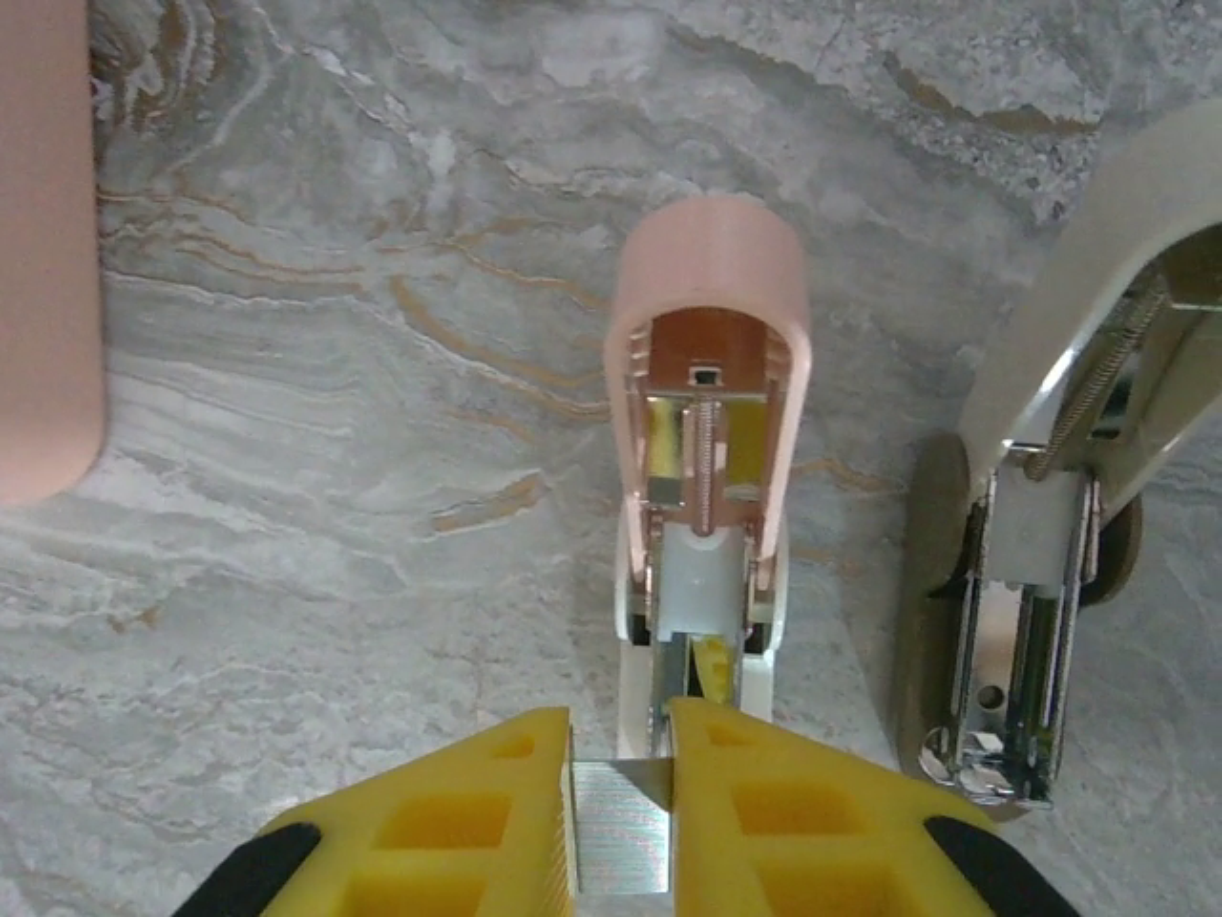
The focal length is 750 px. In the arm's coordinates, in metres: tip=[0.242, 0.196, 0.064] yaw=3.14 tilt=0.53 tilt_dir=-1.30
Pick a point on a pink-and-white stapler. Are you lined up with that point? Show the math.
Pink-and-white stapler: at (703, 384)
Going straight down, the gripper lands at: (622, 741)
Offset right in the image: about 0.012 m
Offset up in the image: about 0.043 m
Image right, in the arm's axes = (cos(yaw), sin(yaw)) = (cos(3.14), sin(3.14)) = (-1.000, 0.002)
Image up, in the arm's axes = (-sin(yaw), cos(yaw)) = (-0.002, -1.000)
Move = offset right * image right + offset up * image up = 0.012 * (-1.000, 0.002) + 0.043 * (-0.002, -1.000) = (-0.012, -0.043) m
Target = tip + move = (0.242, 0.196) + (-0.012, -0.043) = (0.230, 0.153) m
Length of the move = sqrt((-0.012)^2 + (-0.043)^2) = 0.045 m
Lined up (within 0.02 m)? 0.045 >= 0.02, so no
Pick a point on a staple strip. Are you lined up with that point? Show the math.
Staple strip: at (621, 845)
Going straight down, the gripper lands at: (622, 741)
Offset right in the image: about 0.000 m
Offset up in the image: about -0.011 m
Image right, in the arm's axes = (cos(yaw), sin(yaw)) = (cos(3.14), sin(3.14)) = (-1.000, 0.002)
Image up, in the arm's axes = (-sin(yaw), cos(yaw)) = (-0.002, -1.000)
Move = offset right * image right + offset up * image up = 0.000 * (-1.000, 0.002) + (-0.011) * (-0.002, -1.000) = (0.000, 0.011) m
Target = tip + move = (0.242, 0.196) + (0.000, 0.011) = (0.242, 0.207) m
Length of the move = sqrt(0.000^2 + 0.011^2) = 0.011 m
Lined up (within 0.02 m)? 0.011 < 0.02, so yes
